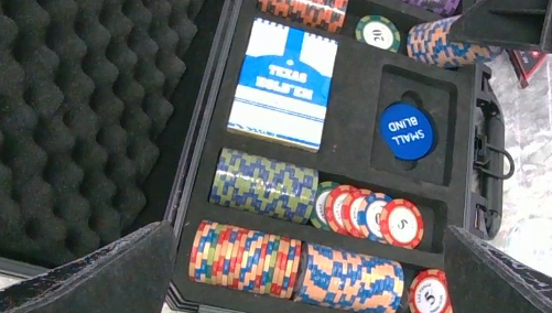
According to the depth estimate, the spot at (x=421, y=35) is 381 mm from the camera.
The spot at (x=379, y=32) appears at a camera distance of 401 mm.
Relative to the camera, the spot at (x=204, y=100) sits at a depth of 332 mm.
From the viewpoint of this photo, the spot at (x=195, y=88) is 336 mm away.
